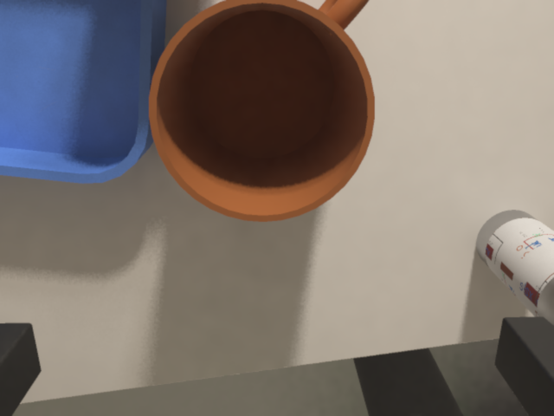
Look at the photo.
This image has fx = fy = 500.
Which is the more distant of the spot at x=411, y=308 and the spot at x=410, y=122? Tell me briefly.

Looks like the spot at x=411, y=308.

Which is the more distant of the mug at x=263, y=107 and the spot at x=490, y=371? Tell me briefly.

Looks like the spot at x=490, y=371.

Please report the distance between the lens and the spot at x=109, y=162. Tell me briefly.

Looks like 11.6 inches.

Measure the straight-line distance from the mug at x=263, y=107 to the spot at x=490, y=371. Tell me briefly.

The distance is about 43.0 inches.

Tell me the distance from the camera to the spot at x=421, y=244. Tell me briefly.

Maybe 13.2 inches.

how far away is the spot at x=480, y=220 from the camera in this shot
Tell me briefly.

13.0 inches, roughly.

Calculate the distance from the spot at x=421, y=244 to the spot at x=410, y=122. Tell me briefly.

3.3 inches or so.

Estimate how far the spot at x=216, y=123 lies from the spot at x=109, y=162 in the physical scene. Tell me briefly.

2.7 inches or so.

